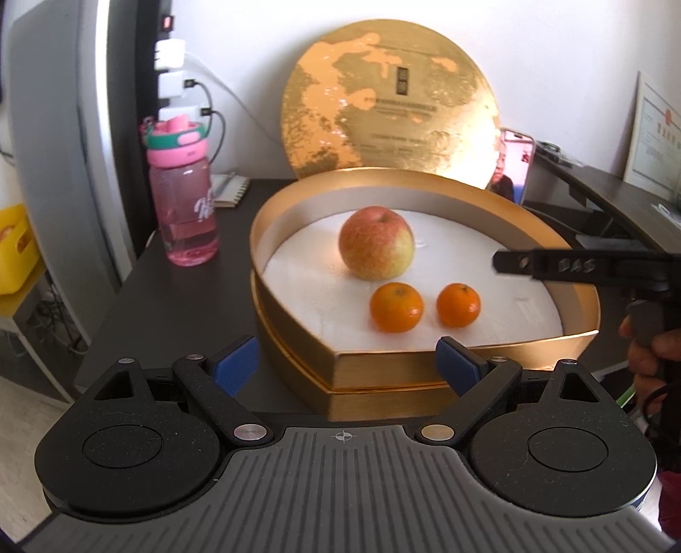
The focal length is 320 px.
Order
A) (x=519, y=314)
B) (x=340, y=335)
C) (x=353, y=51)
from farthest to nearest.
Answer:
(x=353, y=51)
(x=519, y=314)
(x=340, y=335)

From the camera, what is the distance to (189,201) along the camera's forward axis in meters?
0.309

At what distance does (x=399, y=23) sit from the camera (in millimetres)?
393

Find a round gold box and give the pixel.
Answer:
(426, 374)

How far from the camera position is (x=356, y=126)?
0.440m

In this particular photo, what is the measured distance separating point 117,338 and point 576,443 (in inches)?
13.78

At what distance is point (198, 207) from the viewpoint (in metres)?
0.318

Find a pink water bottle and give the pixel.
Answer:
(183,196)

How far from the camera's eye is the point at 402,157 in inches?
18.08

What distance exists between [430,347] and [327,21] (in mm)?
517

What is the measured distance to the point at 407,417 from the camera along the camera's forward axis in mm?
219

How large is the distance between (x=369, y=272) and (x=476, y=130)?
329 millimetres

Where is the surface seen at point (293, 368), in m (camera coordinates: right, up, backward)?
(-0.038, -0.071, -0.217)

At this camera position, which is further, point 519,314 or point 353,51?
point 353,51

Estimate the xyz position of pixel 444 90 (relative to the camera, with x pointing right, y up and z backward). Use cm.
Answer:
(15.5, 28.3, -43.2)

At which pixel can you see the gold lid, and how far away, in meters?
(390, 115), 0.438 meters

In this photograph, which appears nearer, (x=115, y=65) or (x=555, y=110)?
(x=115, y=65)

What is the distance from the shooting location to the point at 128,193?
39.1cm

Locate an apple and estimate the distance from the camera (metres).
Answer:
(377,243), 0.298 metres

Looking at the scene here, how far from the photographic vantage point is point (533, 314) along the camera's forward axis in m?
0.316

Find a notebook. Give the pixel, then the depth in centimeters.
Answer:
(228, 192), 49.3 centimeters

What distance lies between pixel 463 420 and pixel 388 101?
1.534 ft
